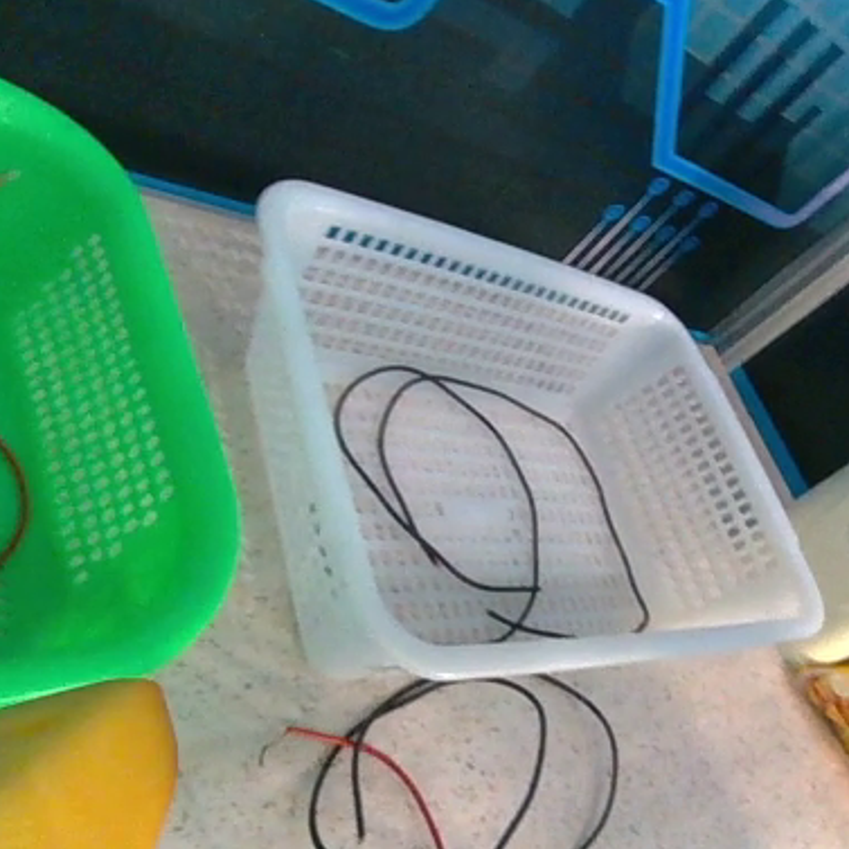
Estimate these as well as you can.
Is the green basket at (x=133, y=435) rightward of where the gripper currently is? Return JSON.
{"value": false}
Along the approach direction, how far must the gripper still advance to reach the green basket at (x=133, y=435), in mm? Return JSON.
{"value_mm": 226}
